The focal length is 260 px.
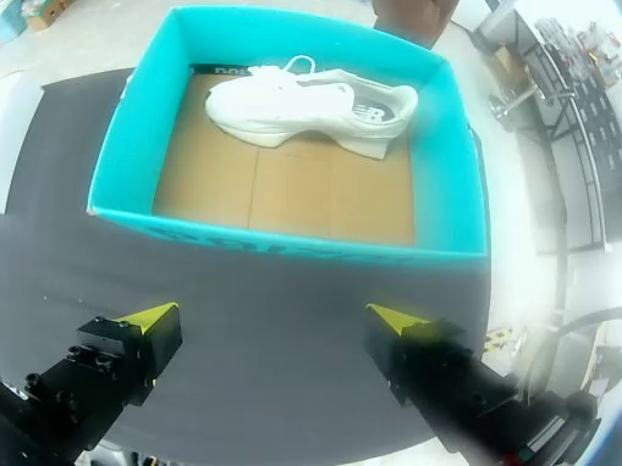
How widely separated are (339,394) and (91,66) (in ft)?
6.913

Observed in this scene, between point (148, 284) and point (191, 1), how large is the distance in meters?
2.087

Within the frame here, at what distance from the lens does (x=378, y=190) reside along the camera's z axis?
385mm

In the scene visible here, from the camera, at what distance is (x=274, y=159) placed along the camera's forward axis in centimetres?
35.7

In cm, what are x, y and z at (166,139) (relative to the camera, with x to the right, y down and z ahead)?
(-20.5, -13.4, 31.2)

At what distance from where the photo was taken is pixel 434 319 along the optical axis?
0.395 meters

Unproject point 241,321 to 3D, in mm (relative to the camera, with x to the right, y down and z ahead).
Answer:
(-92, 122, 329)

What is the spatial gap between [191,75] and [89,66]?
1631 millimetres

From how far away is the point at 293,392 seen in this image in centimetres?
33.2

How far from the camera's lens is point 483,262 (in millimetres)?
434

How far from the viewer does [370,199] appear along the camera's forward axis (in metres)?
0.380

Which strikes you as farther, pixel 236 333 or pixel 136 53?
pixel 136 53

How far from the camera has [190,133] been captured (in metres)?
0.333

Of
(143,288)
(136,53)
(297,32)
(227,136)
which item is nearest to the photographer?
(297,32)

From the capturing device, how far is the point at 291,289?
34.9cm

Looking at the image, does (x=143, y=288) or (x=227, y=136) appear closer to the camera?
(x=143, y=288)

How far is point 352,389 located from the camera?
13.82 inches

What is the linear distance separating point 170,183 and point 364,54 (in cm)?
33.9

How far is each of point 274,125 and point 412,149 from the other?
0.770ft

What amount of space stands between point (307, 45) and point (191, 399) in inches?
21.46

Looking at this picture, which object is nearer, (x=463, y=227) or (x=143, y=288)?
(x=463, y=227)

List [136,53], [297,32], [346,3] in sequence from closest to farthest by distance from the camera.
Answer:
[297,32]
[136,53]
[346,3]

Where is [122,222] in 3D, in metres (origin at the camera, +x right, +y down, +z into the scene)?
(-0.180, -0.007, 0.201)
